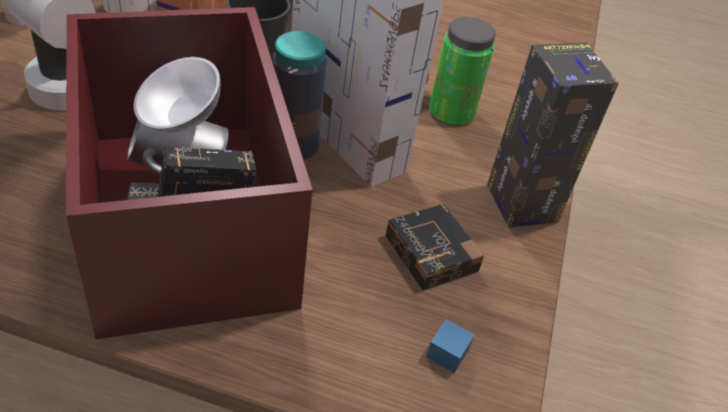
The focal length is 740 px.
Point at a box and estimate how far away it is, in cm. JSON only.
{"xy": [433, 246], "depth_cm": 80.6}
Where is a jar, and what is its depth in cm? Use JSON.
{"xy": [462, 70], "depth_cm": 93.9}
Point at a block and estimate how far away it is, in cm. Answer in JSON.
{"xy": [450, 346], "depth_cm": 71.7}
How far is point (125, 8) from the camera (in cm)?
107.5
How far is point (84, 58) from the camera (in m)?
0.818
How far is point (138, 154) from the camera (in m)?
0.776
